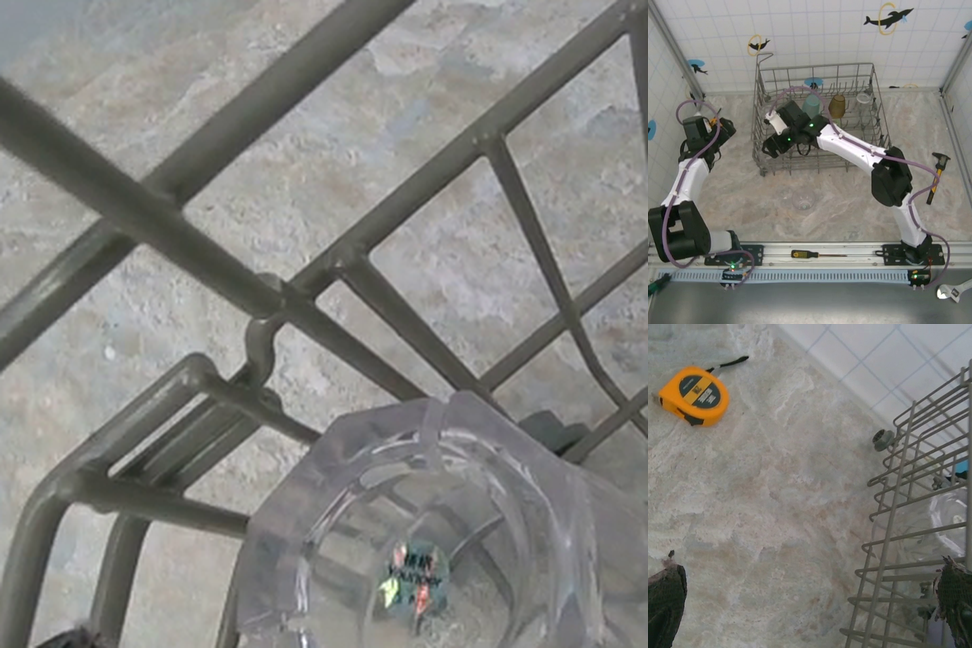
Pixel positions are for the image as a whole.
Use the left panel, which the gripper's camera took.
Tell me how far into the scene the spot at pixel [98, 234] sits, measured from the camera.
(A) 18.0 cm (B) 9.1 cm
B
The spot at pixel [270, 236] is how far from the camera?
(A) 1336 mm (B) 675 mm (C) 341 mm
C
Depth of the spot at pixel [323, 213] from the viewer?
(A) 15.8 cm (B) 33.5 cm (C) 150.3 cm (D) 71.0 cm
B
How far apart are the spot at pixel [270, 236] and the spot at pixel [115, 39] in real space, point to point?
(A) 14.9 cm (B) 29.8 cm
A
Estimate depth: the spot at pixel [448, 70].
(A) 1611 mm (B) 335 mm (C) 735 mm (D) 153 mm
B
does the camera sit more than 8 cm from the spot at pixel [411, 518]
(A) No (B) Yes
B
